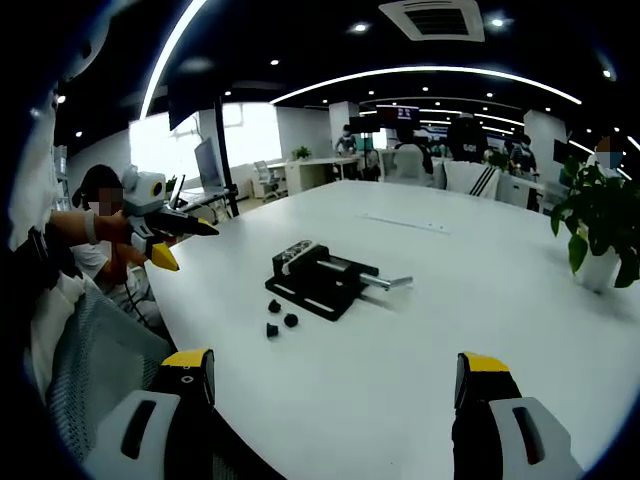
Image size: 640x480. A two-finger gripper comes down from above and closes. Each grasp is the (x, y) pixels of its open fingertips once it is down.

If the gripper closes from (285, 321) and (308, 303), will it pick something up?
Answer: No

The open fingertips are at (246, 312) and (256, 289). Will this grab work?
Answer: No

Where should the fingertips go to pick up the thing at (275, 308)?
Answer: [[273, 318], [277, 298]]

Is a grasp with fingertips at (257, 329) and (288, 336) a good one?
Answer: Yes

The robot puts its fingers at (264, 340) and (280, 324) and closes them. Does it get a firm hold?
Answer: No

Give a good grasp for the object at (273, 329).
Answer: [[261, 329], [284, 335]]

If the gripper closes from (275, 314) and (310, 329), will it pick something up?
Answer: Yes

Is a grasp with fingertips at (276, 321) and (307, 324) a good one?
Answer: Yes

